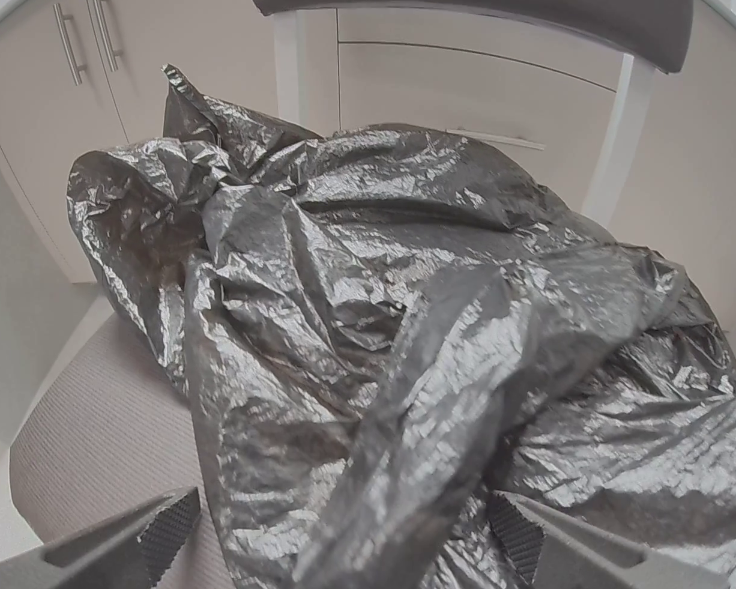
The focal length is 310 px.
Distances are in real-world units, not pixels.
distance pixel (264, 91) to pixel (59, 386) ... 17 in
range to pixel (146, 422) ... 4 in
pixel (439, 92) / pixel (79, 463) distance ... 21 in
measured depth of pixel (577, 190) ... 19 in
